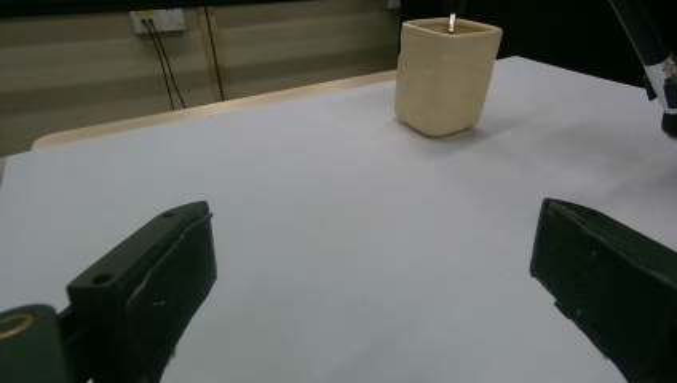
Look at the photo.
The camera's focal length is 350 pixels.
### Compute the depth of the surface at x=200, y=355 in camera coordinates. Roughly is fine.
18cm

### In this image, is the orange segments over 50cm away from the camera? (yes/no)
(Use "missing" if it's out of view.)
missing

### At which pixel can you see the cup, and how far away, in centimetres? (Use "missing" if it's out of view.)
x=444, y=75, 34cm

